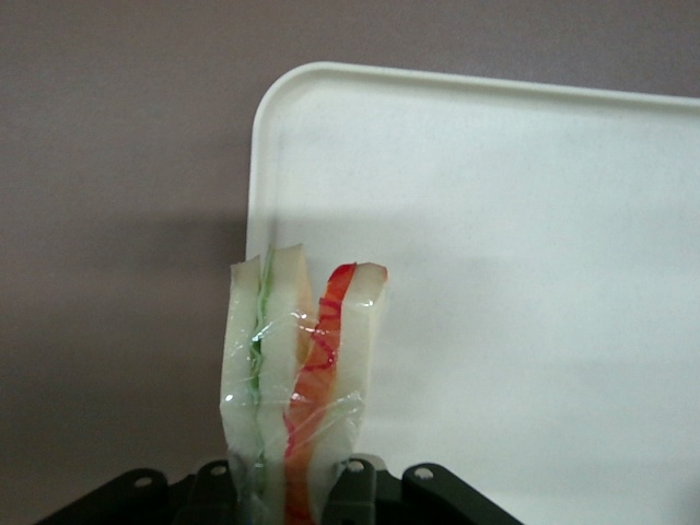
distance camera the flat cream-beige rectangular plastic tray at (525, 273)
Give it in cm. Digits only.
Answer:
22.4
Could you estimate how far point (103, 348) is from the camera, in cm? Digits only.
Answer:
24.8
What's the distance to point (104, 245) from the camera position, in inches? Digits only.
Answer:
9.3
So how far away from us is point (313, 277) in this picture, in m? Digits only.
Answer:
0.229
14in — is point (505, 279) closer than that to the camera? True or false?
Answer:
true
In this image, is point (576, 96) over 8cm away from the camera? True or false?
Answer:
true
